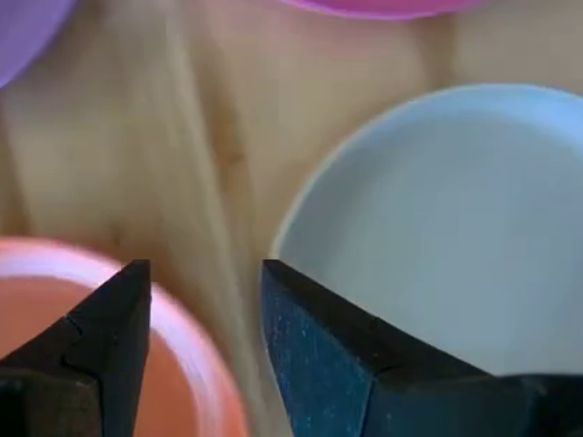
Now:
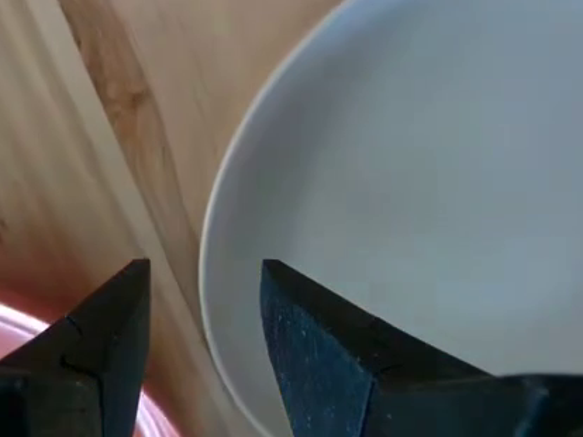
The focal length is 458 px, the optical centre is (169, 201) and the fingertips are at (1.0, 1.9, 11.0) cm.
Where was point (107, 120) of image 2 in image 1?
[213, 169]
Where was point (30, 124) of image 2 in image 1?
[160, 165]
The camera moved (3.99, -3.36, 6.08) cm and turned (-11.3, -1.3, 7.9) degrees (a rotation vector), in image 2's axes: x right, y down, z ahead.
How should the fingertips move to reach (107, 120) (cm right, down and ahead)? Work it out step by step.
Same point in image 1: (213, 169)
Lens distortion: small
Corrected for the turn = (213, 169) rotated by (11.3, 1.3, -7.9) degrees = (214, 69)
Disparity in x = 214 − 107 = 107 px
Pixels from centre = 214 − 169 = 45 px
Depth = (focal length × move right − pixels from centre × move ahead) ÷ disparity = (458 × 3.99 − 45 × 6.08) ÷ 107 = (1827.42 − 273.6) ÷ 107 = 1553.82 ÷ 107 = 14.5 cm
Right of the camera = (x − centre x) × depth ÷ focal length = (107 − 169) × 14.5 ÷ 458 = -2.0 cm
Down from the camera = (y − centre y) × depth ÷ focal length = (120 − 201) × 14.5 ÷ 458 = -2.6 cm
Offset = (right, down, depth) − fingertips = (-2.0, -2.6, 14.5) − (1.0, 1.9, 11.0) = (-3.0, -4.5, 3.5) cm
Between the fingers? no
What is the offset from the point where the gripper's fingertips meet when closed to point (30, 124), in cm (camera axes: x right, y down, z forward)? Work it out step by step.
Same point in image 1: (160, 165)
Lens distortion: small
Corrected for the turn = (160, 165) rotated by (11.3, 1.3, -7.9) degrees = (159, 73)
Disparity in x = 159 − 30 = 129 px
Pixels from centre = 159 − 169 = -10 px
Depth = (focal length × move right − pixels from centre × move ahead) ÷ disparity = (458 × 3.99 − (-10) × 6.08) ÷ 129 = (1827.42 − (-60.8)) ÷ 129 = 1888.22 ÷ 129 = 14.6 cm
Right of the camera = (x − centre x) × depth ÷ focal length = (30 − 169) × 14.6 ÷ 458 = -4.4 cm
Down from the camera = (y − centre y) × depth ÷ focal length = (124 − 201) × 14.6 ÷ 458 = -2.5 cm
Offset = (right, down, depth) − fingertips = (-4.4, -2.5, 14.6) − (1.0, 1.9, 11.0) = (-5.4, -4.4, 3.6) cm
Between the fingers? no
